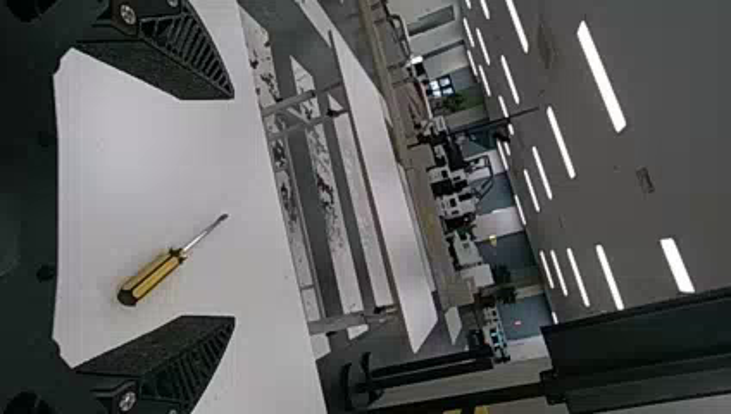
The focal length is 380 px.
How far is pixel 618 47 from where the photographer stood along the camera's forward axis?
3.49 meters

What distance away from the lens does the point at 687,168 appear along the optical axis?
9.750 feet

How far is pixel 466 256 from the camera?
947.3 cm

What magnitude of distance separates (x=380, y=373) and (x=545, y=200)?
24.893 feet

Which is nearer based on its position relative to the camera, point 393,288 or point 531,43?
point 393,288

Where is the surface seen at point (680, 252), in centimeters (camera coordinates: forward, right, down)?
(345.0, 287.1, 44.0)

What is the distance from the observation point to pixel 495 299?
13.60 m

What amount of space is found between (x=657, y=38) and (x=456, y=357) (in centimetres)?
285.7

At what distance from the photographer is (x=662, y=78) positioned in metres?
2.94

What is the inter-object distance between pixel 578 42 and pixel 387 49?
426.6cm

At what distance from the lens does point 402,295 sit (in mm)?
1262

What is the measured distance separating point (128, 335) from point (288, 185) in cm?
205.3

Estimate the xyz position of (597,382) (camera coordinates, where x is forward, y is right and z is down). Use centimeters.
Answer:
(131.9, 80.3, 62.8)

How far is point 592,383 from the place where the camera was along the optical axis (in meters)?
1.32

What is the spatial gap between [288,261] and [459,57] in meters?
14.01

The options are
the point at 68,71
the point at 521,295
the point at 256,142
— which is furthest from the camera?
the point at 521,295

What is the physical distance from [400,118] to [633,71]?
4.45 meters

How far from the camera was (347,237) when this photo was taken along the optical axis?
122.05 inches

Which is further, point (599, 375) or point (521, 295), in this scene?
point (521, 295)

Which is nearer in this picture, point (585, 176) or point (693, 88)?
point (693, 88)

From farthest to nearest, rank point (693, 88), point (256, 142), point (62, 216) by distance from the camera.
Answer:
point (693, 88), point (256, 142), point (62, 216)

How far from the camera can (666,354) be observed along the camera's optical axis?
134.1cm

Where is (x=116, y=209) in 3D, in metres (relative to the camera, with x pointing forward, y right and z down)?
(0.353, -0.242, 0.004)
